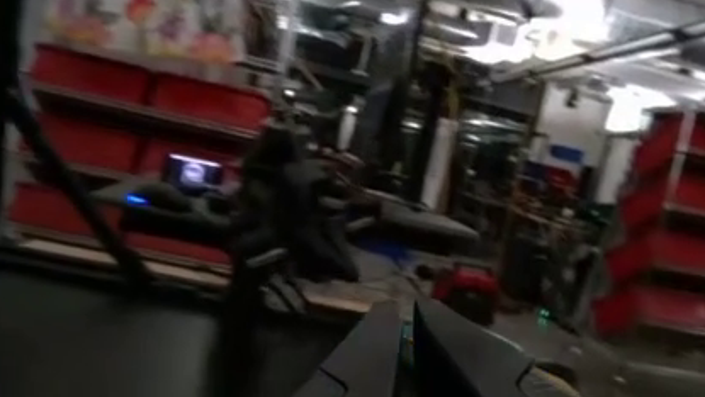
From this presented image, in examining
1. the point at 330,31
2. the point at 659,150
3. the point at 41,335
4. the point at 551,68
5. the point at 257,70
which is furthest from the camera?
the point at 551,68

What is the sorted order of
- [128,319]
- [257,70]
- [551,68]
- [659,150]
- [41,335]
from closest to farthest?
[41,335] → [128,319] → [257,70] → [659,150] → [551,68]

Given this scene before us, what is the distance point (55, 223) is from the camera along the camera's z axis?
8.644 ft

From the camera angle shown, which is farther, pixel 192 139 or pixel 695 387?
pixel 695 387

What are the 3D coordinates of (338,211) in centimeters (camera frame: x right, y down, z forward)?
(-1.6, 1.5, 64.0)

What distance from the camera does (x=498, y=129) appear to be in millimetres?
5413

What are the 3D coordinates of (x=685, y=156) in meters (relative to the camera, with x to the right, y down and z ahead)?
(1.868, -0.232, 3.103)

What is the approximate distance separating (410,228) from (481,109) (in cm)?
455.1

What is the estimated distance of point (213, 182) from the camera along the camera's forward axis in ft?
4.649

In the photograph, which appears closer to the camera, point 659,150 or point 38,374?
point 38,374

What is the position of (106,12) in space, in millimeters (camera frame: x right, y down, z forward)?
(-1101, -829, 2478)

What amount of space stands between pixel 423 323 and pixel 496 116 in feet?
18.288

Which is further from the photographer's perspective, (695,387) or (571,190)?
(571,190)

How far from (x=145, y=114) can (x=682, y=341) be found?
3.389m

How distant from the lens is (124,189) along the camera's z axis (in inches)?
44.85

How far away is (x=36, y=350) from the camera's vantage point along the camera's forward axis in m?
0.522

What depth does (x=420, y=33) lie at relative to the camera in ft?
3.573

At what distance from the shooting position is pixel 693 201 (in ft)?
10.377

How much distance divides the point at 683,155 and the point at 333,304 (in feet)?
9.554

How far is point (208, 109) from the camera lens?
2661 mm

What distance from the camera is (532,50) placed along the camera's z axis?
5.282m

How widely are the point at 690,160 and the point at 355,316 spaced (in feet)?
9.822

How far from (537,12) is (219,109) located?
330.1 centimetres
